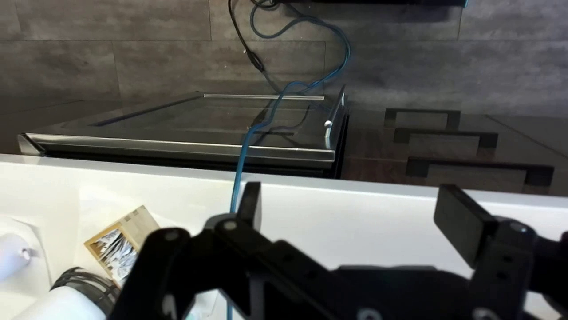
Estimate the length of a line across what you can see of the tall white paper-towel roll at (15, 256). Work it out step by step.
True size ≈ 7.1 cm
Edges: (15, 234), (15, 271)
Apparent size = 271 - 234 = 37 px
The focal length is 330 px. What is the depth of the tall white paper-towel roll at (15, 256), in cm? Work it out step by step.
Depth = focal length · true size / apparent size = 330 · 7.1 / 37 = 63.3 cm
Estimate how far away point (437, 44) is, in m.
1.18
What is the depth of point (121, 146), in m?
0.58
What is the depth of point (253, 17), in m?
1.28
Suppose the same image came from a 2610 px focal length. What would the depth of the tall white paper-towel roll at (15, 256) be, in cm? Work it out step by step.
Depth = focal length · true size / apparent size = 2610 · 7.1 / 37 = 500.8 cm
